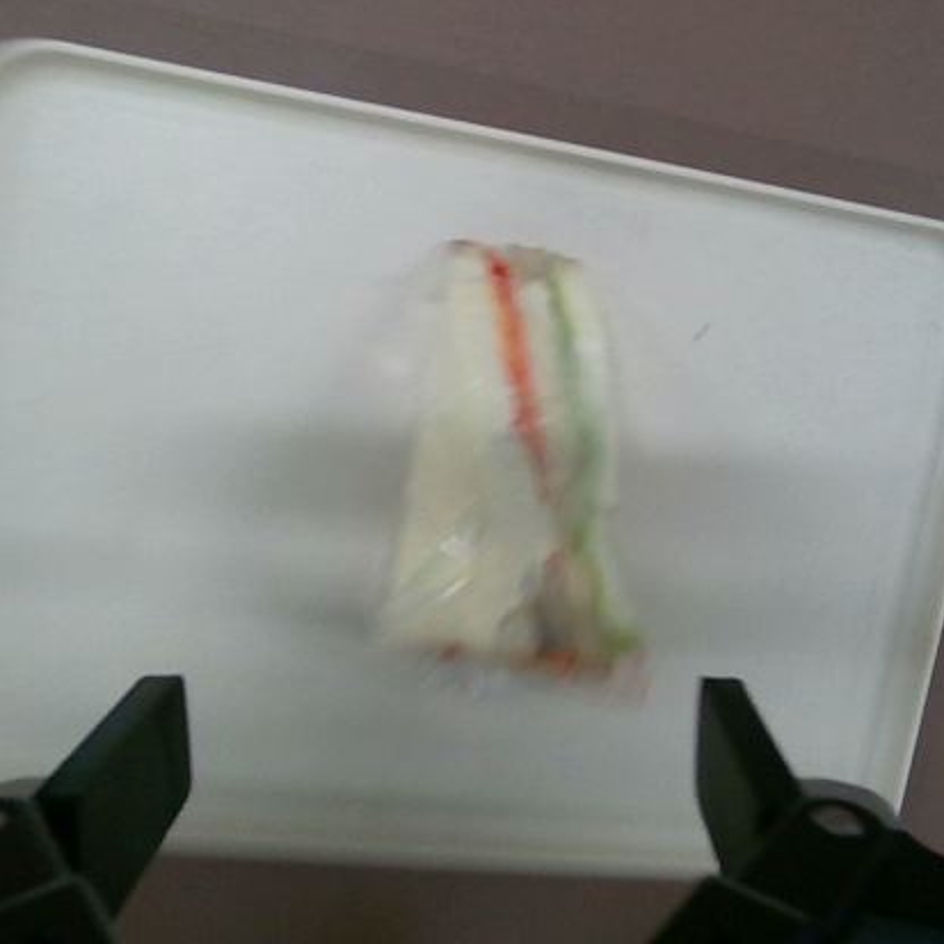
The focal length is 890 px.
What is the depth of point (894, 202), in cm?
32.8
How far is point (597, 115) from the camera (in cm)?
30.6
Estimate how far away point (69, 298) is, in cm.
28.4
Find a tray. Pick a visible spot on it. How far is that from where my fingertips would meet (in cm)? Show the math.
Where the fingertips would meet: pixel (450, 691), depth ≈ 16.3 cm
Tray: pixel (124, 373), depth ≈ 29.0 cm
Forward = object depth - fingertip depth = 29.0 - 16.3 = 12.7 cm
Right of the fingertips ≈ -11.6 cm
Down from the fingertips ≈ -6.3 cm
Total distance = √(forward² + right² + down²) = √(12.7² + (-11.6)² + (-6.3)²) = 18.3 cm
